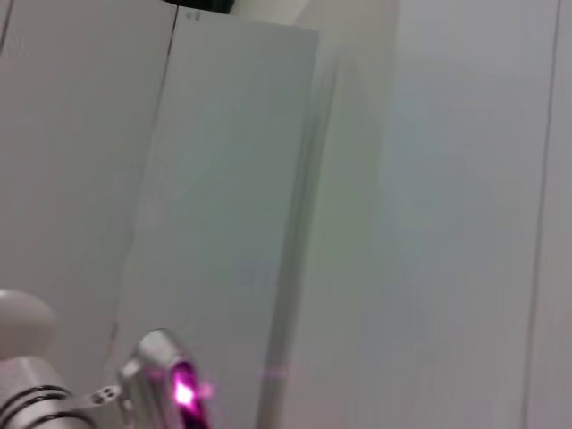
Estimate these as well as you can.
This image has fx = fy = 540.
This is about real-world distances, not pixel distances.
- Now find how far the point at (531, 263) is from the point at (458, 160).
- It comes to 0.18 meters.
- Give me the depth of the point at (116, 40).
- 1.40 meters, roughly.
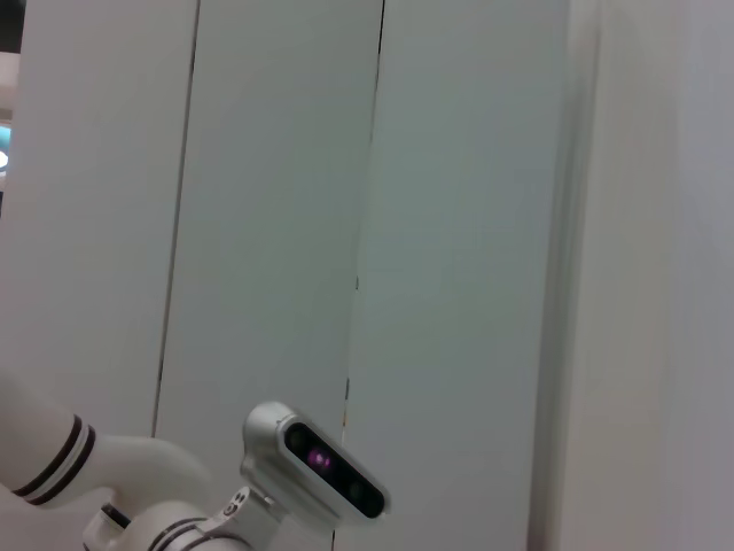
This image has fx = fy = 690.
- Now find how far the point at (145, 300) is from the point at (171, 382).
- It comes to 0.19 meters.
- Give me the depth of the point at (571, 520).
- 1.17 meters, roughly.
